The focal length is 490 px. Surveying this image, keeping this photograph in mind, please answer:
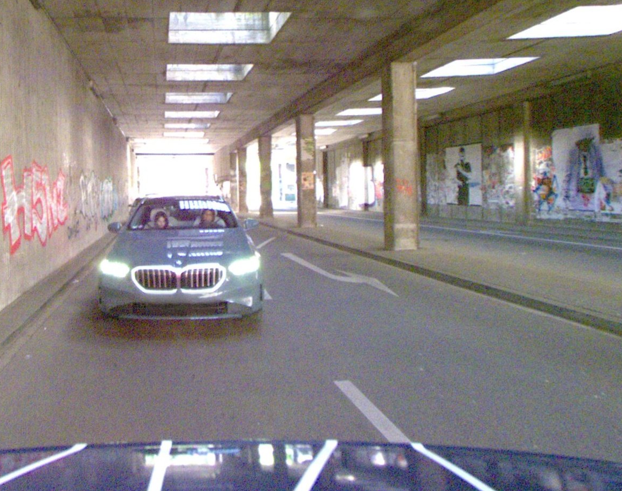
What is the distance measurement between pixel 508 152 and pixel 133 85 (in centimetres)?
1485

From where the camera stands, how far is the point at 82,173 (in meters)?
11.6

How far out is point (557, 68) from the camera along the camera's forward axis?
16267mm

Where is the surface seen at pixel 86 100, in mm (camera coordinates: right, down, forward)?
(-6263, -4024, 12247)

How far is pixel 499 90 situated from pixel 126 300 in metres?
18.0

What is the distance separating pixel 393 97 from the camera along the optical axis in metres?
11.1

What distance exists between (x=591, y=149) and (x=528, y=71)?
11.6ft

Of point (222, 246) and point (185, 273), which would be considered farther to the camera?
point (222, 246)

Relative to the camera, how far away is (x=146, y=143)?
1230 inches

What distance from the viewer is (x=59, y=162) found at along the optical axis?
353 inches

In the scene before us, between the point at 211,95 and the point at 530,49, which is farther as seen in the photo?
the point at 211,95

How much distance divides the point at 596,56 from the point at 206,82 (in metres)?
10.3

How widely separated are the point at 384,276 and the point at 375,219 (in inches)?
700

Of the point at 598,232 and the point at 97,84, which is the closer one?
the point at 97,84

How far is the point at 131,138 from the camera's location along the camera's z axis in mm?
27813

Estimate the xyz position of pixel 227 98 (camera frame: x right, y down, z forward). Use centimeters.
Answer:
(-319, -549, 1776)

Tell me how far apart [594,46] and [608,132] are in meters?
4.53

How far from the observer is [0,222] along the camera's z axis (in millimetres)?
5439

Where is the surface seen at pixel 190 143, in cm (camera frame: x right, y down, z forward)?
(-837, -695, 3215)

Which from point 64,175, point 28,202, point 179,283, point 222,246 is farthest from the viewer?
point 64,175

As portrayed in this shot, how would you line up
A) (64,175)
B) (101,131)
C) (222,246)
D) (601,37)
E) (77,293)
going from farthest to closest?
1. (101,131)
2. (601,37)
3. (64,175)
4. (77,293)
5. (222,246)

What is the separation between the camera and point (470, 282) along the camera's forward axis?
8691mm

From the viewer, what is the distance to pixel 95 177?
13.8m
